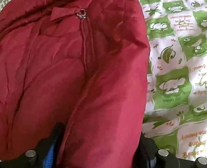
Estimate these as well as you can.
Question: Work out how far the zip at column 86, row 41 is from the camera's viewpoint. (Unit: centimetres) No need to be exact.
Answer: Around 18cm.

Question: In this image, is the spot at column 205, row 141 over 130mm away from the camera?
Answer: no

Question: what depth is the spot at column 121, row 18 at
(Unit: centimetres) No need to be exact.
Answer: I'd say 16cm.

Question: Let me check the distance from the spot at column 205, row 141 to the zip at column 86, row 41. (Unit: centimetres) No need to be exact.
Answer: Somewhere around 18cm.

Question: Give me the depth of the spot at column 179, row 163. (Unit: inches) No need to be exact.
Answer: I'd estimate 3in.

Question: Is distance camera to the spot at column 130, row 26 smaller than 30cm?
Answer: yes

